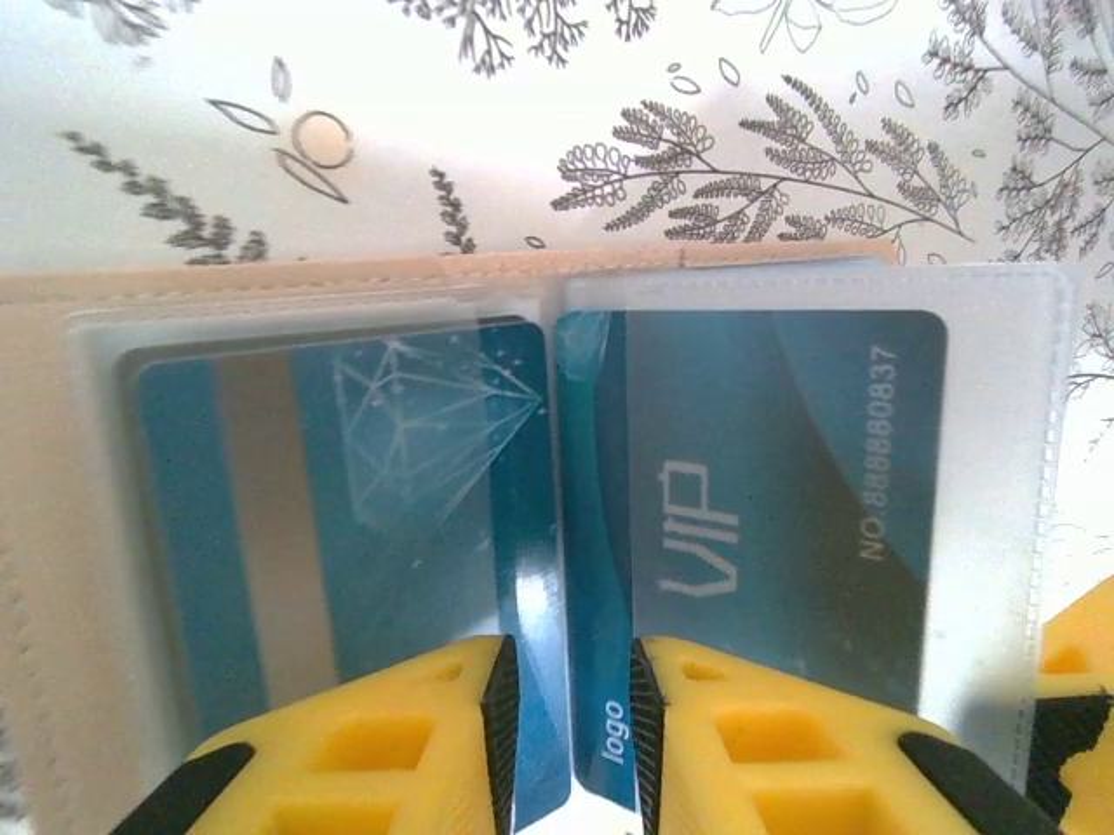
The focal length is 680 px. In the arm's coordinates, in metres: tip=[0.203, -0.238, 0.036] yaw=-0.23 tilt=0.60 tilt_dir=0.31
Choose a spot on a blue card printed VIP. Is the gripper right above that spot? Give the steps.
Blue card printed VIP: at (784, 487)
Spot straight below the gripper: (525, 622)
Gap right in the picture ~ 0.022 m
Gap up in the picture ~ 0.026 m
Picture right, in the arm's axes = (cos(yaw), sin(yaw)) = (cos(-0.23), sin(-0.23)) = (0.974, -0.228)
Picture up, in the arm's axes = (-sin(yaw), cos(yaw)) = (0.228, 0.974)
Move = gap right * picture right + gap up * picture up = 0.022 * (0.974, -0.228) + 0.026 * (0.228, 0.974) = (0.027, 0.020) m
Goal = tip + move = (0.203, -0.238) + (0.027, 0.020) = (0.230, -0.218) m
Distance to move = sqrt(0.027**2 + 0.020**2) = 0.034 m
Lined up (within 0.02 m)? 0.034 >= 0.02, so no
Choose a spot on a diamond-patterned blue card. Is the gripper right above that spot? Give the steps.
Diamond-patterned blue card: at (331, 505)
Spot straight below the gripper: (525, 622)
Gap right in the picture ~ -0.028 m
Gap up in the picture ~ 0.025 m
Picture right, in the arm's axes = (cos(yaw), sin(yaw)) = (cos(-0.23), sin(-0.23)) = (0.974, -0.228)
Picture up, in the arm's axes = (-sin(yaw), cos(yaw)) = (0.228, 0.974)
Move = gap right * picture right + gap up * picture up = -0.028 * (0.974, -0.228) + 0.025 * (0.228, 0.974) = (-0.022, 0.031) m
Goal = tip + move = (0.203, -0.238) + (-0.022, 0.031) = (0.181, -0.207) m
Distance to move = sqrt((-0.022)**2 + 0.031**2) = 0.038 m
Lined up (within 0.02 m)? 0.038 >= 0.02, so no
